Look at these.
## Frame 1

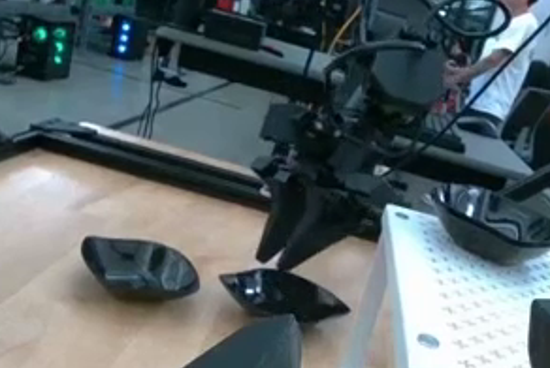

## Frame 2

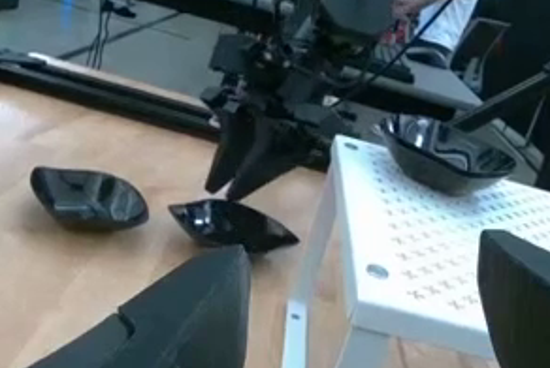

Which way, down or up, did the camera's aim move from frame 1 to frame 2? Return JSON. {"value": "down"}
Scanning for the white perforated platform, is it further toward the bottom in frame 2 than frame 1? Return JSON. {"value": "no"}
